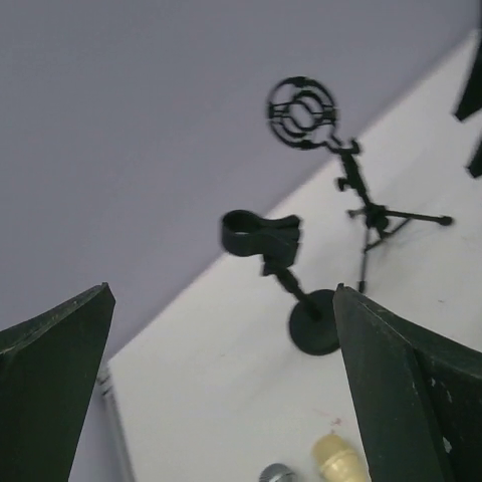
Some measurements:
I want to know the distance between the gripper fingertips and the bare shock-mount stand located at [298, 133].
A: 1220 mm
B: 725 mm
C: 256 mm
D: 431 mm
D: 431 mm
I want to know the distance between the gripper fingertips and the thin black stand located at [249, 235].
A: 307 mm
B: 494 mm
A: 307 mm
